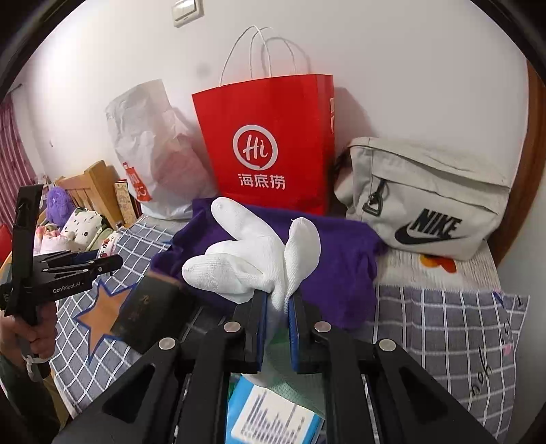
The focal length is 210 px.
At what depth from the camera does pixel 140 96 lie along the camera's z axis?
260 millimetres

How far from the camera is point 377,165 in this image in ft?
0.950

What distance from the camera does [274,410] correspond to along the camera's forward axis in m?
0.140

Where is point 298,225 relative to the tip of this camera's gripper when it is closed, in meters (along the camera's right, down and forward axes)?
(0.012, -0.041, 0.001)

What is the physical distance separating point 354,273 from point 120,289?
0.431 m

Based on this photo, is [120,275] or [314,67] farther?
[120,275]

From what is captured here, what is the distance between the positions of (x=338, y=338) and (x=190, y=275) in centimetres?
8.5

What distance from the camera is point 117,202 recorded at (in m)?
0.784

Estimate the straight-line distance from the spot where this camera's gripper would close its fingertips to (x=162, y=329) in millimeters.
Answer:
200

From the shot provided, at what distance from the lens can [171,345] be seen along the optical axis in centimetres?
6.4

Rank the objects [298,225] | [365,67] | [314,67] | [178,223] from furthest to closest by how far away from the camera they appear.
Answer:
[178,223] > [314,67] > [365,67] > [298,225]

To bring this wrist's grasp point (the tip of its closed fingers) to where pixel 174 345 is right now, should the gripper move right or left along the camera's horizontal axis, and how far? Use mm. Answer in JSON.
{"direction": "left", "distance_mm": 40}

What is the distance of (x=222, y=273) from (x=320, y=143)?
260mm

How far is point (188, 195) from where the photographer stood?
0.420m

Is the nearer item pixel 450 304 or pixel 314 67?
pixel 450 304

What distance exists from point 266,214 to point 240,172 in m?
0.095

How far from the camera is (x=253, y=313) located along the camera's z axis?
8.9 centimetres

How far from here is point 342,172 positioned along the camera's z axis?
36.7cm

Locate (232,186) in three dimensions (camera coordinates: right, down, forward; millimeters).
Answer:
(-92, -94, 416)

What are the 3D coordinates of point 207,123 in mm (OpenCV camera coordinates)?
(-127, -198, 333)

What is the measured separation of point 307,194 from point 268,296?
277 mm

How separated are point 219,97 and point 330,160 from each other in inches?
8.92

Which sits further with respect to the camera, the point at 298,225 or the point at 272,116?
the point at 272,116

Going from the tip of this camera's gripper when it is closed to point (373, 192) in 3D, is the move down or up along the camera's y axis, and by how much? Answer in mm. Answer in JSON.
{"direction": "up", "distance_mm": 101}

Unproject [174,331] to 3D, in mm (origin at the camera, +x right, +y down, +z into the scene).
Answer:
(-145, 140, 247)

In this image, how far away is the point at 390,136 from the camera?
341 mm

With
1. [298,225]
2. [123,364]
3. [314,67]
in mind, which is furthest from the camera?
[314,67]
